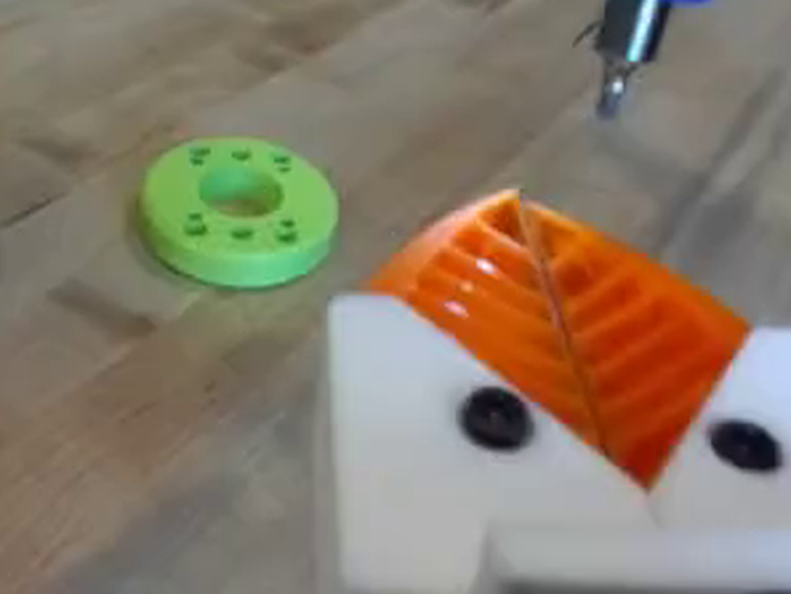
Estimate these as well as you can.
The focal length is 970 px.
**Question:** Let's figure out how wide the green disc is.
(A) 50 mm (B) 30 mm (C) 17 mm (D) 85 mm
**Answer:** (D)

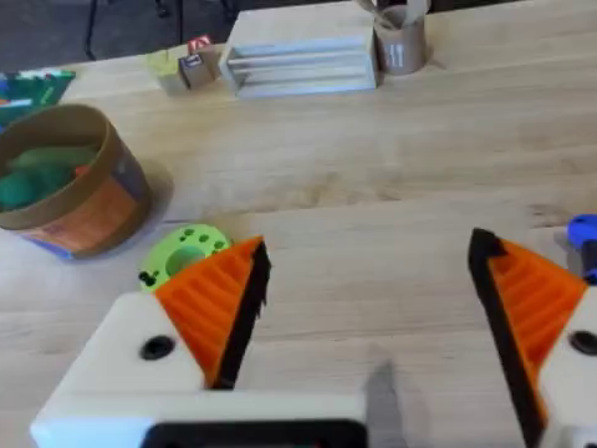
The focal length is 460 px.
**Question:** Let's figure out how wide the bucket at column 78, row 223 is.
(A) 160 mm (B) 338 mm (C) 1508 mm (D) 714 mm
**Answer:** (A)

